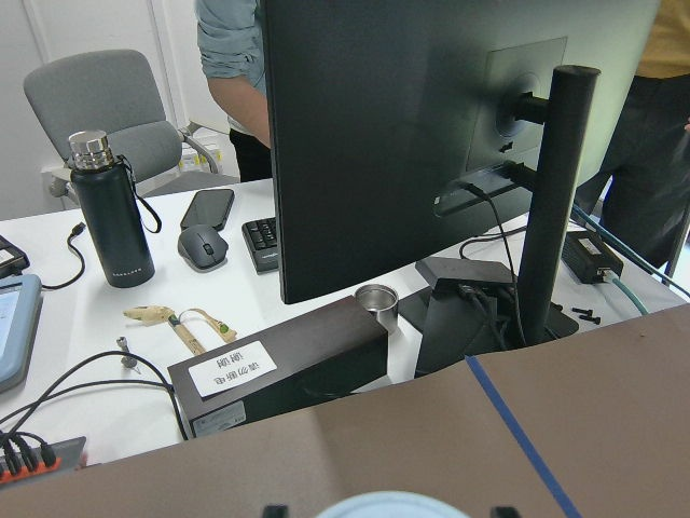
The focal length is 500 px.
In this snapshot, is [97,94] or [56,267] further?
[97,94]

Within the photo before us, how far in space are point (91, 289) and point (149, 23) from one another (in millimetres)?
1527

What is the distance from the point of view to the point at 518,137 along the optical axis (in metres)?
0.539

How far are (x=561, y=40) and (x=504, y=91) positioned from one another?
83 mm

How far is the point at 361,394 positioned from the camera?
1.438ft

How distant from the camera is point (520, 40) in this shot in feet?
1.532

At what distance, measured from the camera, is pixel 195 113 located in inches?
83.21

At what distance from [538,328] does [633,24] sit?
1.200ft

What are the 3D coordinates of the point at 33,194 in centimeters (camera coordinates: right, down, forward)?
(-130.1, -26.1, 207.3)

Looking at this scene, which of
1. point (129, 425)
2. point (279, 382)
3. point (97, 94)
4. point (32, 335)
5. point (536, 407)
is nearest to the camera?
point (536, 407)

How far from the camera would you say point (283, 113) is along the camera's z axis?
37.7 cm

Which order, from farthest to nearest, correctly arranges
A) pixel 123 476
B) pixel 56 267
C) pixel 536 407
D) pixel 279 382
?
pixel 56 267
pixel 279 382
pixel 536 407
pixel 123 476

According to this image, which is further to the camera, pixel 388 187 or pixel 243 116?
pixel 243 116

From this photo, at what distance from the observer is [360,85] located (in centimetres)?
39.7

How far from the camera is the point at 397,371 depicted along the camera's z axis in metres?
0.596

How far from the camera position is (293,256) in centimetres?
46.0

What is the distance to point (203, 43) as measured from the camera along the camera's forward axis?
2.897 ft

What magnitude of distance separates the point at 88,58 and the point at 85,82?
2.89 inches

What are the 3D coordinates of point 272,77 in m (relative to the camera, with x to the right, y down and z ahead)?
(-0.053, -0.129, 0.358)

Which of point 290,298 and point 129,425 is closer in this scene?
point 290,298

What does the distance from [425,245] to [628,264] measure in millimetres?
404

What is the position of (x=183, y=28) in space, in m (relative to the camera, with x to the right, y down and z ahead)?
(-0.631, -0.887, 1.933)

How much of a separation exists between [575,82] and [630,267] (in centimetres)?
43.0
